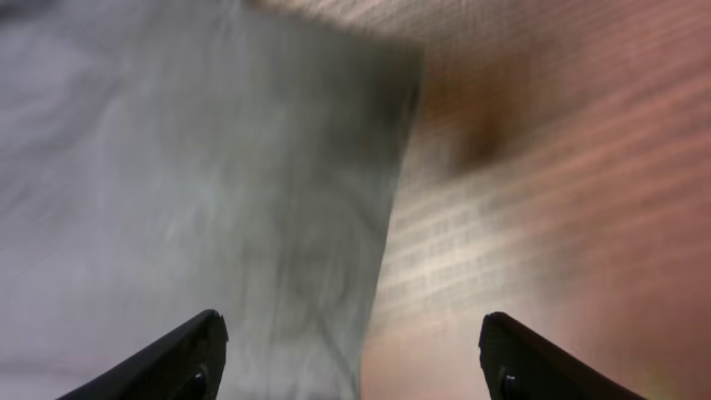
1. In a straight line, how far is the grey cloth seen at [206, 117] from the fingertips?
9.8 centimeters from the fingertips.
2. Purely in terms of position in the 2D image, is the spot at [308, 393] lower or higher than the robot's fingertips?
In the 2D image, the spot at [308, 393] appears lower than the robot's fingertips.
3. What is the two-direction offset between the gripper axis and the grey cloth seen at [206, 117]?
Move the gripper 5.7 centimeters left and 4.2 centimeters up.
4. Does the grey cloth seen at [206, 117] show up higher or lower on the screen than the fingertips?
In the photo, the grey cloth seen at [206, 117] appears higher than the fingertips.
